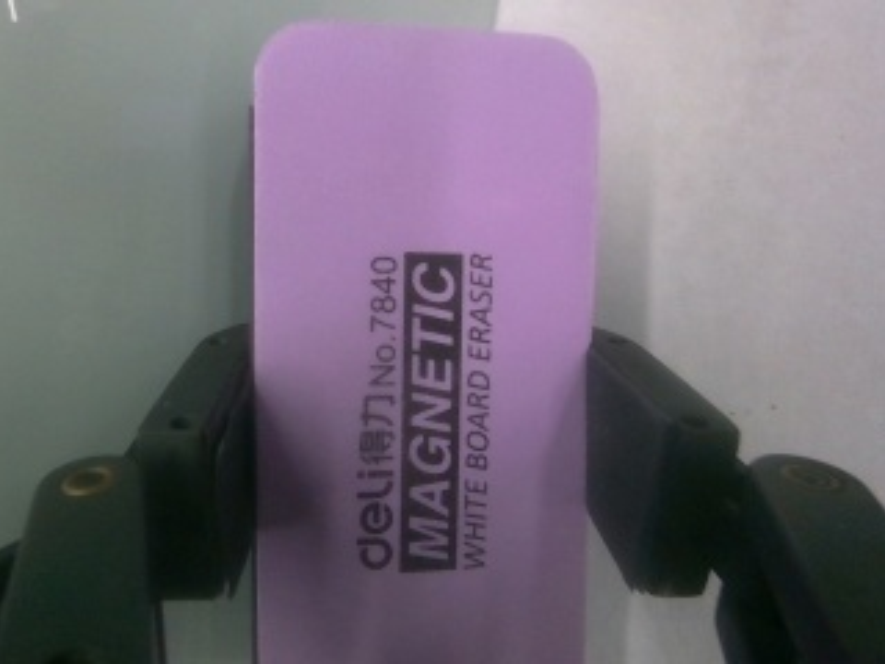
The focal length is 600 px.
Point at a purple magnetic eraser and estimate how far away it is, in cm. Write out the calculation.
Position in the image: (430, 125)
Edges: (255, 344), (587, 344)
Span in pixels = 587 - 255 = 332 px
Actual span ~ 4.5 cm
Depth = focal length * actual span / span in pixels = 600 * 4.5 / 332 = 8.1 cm
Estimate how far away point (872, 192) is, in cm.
12.6
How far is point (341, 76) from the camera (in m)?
0.077
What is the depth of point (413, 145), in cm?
7.9
